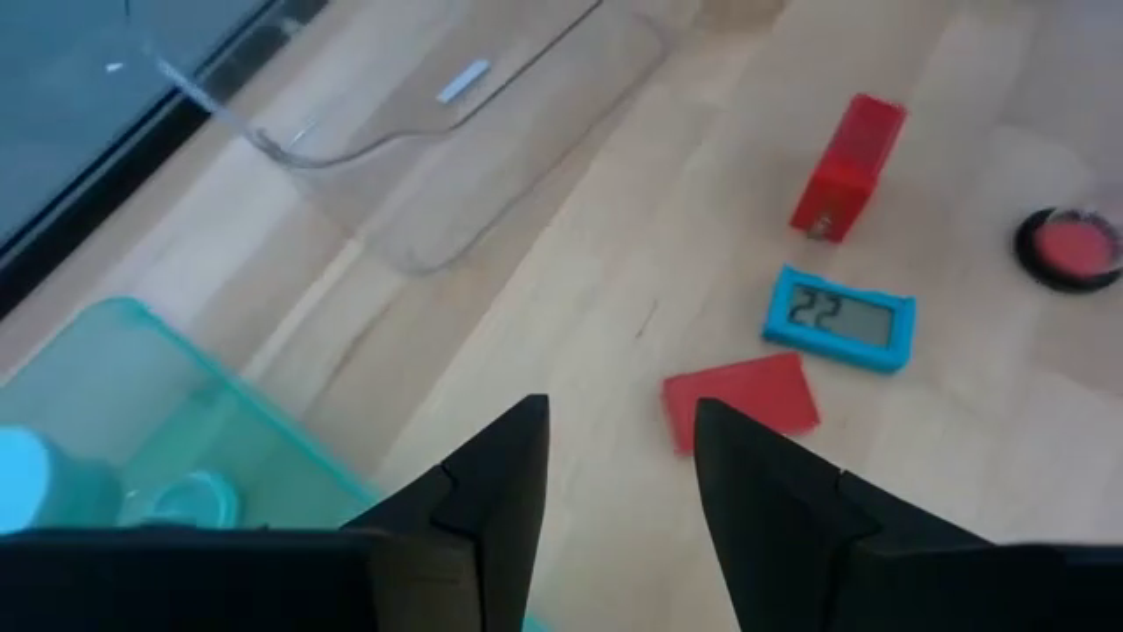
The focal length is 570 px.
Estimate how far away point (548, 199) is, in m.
0.320
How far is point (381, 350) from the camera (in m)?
0.291
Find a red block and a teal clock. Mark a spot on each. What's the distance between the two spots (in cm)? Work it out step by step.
Red block: pixel (844, 176), depth: about 25.9 cm
Teal clock: pixel (848, 323), depth: about 26.4 cm
Offset in the image plane: about 6.8 cm
Depth offset = 26.4 - 25.9 = 0.5 cm
Straight-line distance = sqrt(offset in the image plane^2 + depth offset^2) = sqrt(6.8^2 + 0.5^2) = 6.8 cm
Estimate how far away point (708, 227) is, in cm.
30.4
